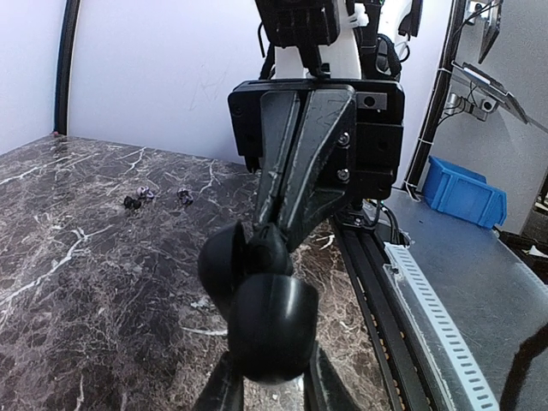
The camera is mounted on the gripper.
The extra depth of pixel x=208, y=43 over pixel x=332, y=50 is 18.8 inches.
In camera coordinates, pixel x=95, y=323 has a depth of 8.2 inches.
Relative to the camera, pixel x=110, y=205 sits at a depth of 15.3 inches.
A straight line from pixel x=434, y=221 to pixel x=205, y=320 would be 22.1 inches long.
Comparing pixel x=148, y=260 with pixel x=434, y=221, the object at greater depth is pixel x=434, y=221.
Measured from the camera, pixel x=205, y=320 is 9.7 inches away.
